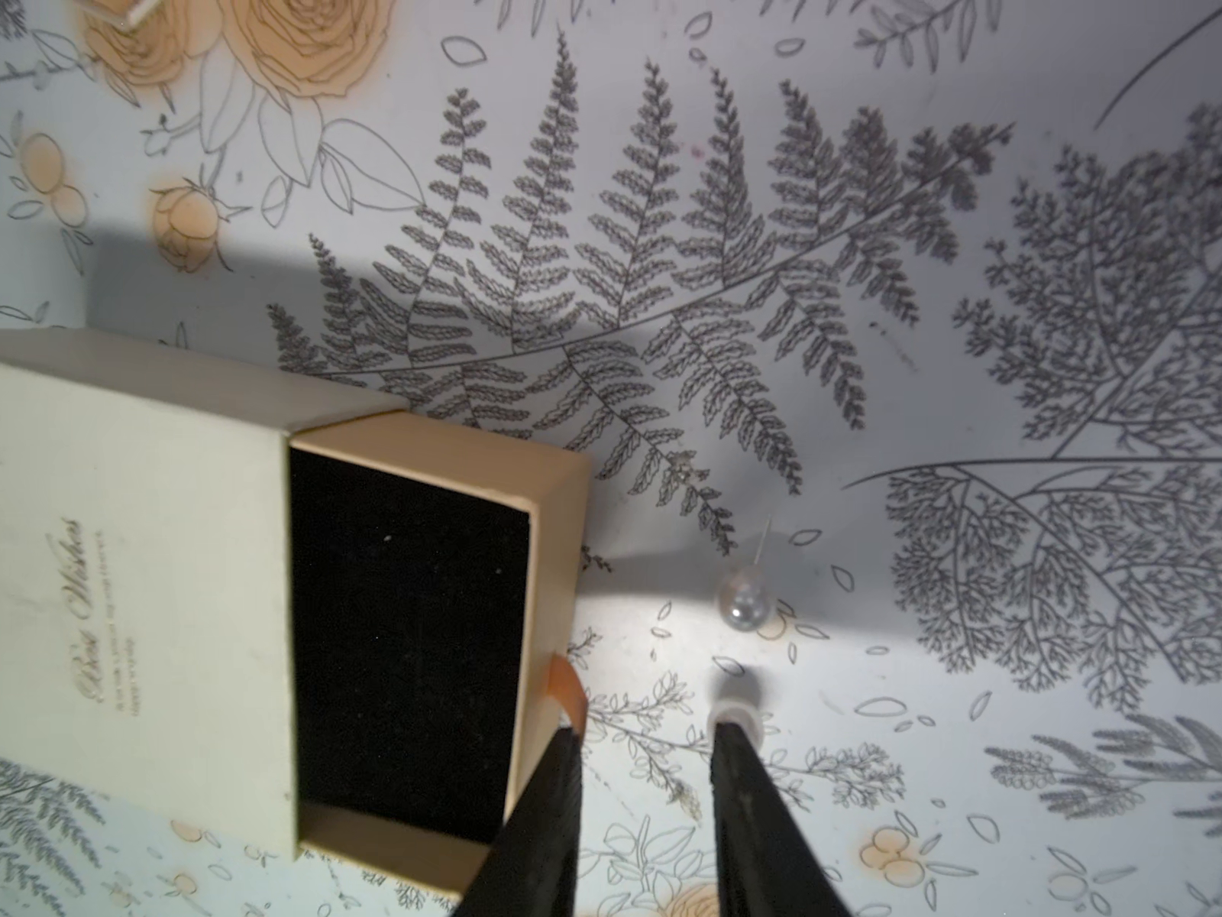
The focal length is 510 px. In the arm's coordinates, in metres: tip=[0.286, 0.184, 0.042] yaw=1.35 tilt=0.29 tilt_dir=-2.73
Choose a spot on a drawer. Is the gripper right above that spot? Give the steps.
Drawer: at (408, 619)
Where the gripper would land: (666, 655)
Error right in the picture ~ -0.048 m
Error up in the picture ~ 0.019 m
Picture right, in the arm's axes = (cos(yaw), sin(yaw)) = (cos(1.35), sin(1.35)) = (0.219, 0.976)
Picture up, in the arm's axes = (-sin(yaw), cos(yaw)) = (-0.976, 0.219)
Move = error right * picture right + error up * picture up = -0.048 * (0.219, 0.976) + 0.019 * (-0.976, 0.219) = (-0.029, -0.043) m
Target = tip + move = (0.286, 0.184) + (-0.029, -0.043) = (0.257, 0.141) m
Distance to move = sqrt((-0.029)**2 + (-0.043)**2) = 0.052 m
Lined up (within 0.02 m)? 0.052 >= 0.02, so no
